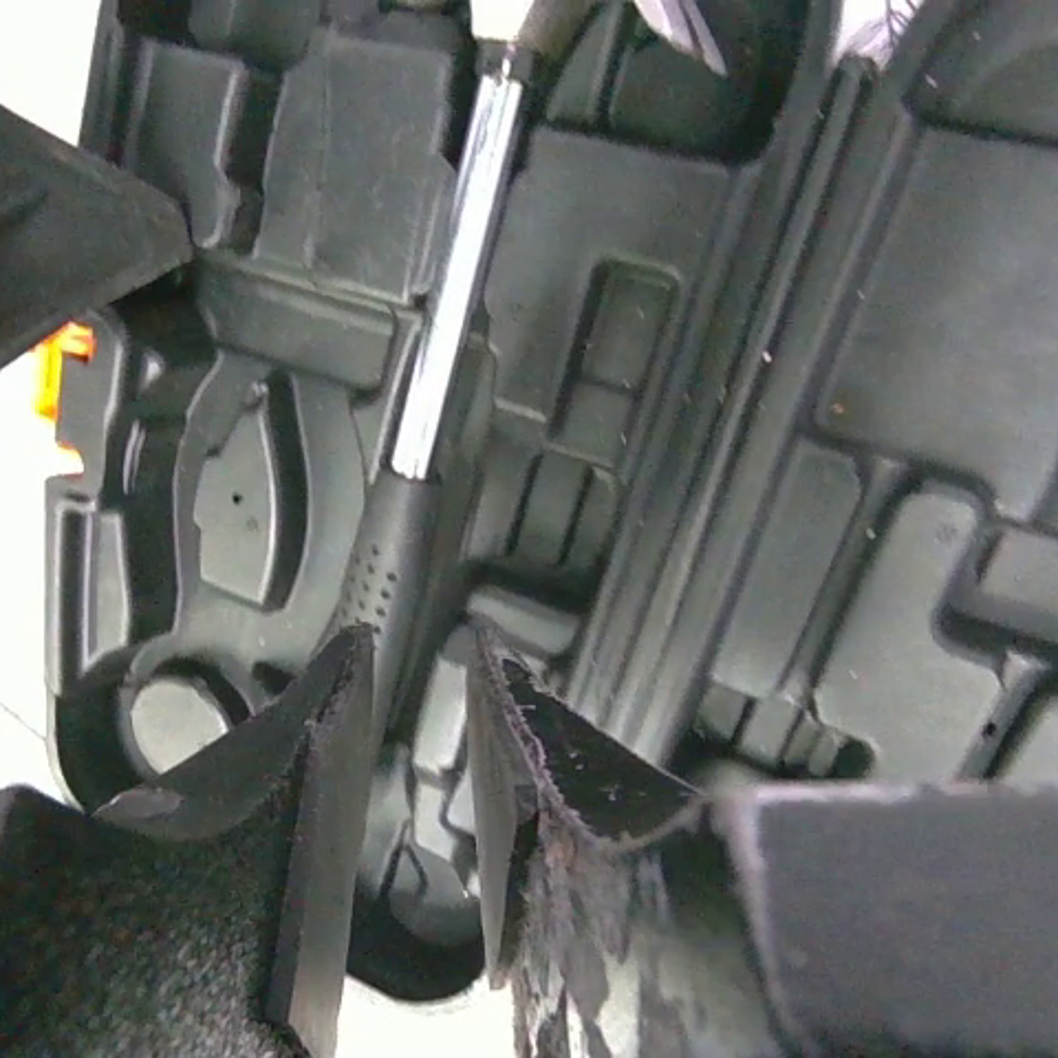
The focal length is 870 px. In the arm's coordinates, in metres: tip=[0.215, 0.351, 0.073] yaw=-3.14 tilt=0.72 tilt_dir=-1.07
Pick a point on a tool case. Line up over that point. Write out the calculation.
Tool case: pixel (779, 463)
Spot straight below the gripper: (504, 572)
Offset right in the image ~ 0.054 m
Offset up in the image ~ 0.029 m
Image right, in the arm's axes = (cos(yaw), sin(yaw)) = (cos(-3.14), sin(-3.14)) = (-1.000, -0.002)
Image up, in the arm's axes = (-sin(yaw), cos(yaw)) = (0.002, -1.000)
Move = offset right * image right + offset up * image up = 0.054 * (-1.000, -0.002) + 0.029 * (0.002, -1.000) = (-0.054, -0.029) m
Target = tip + move = (0.215, 0.351) + (-0.054, -0.029) = (0.161, 0.322) m
Length of the move = sqrt((-0.054)**2 + (-0.029)**2) = 0.061 m
Lined up already (within 0.02 m)? 0.061 >= 0.02, so no
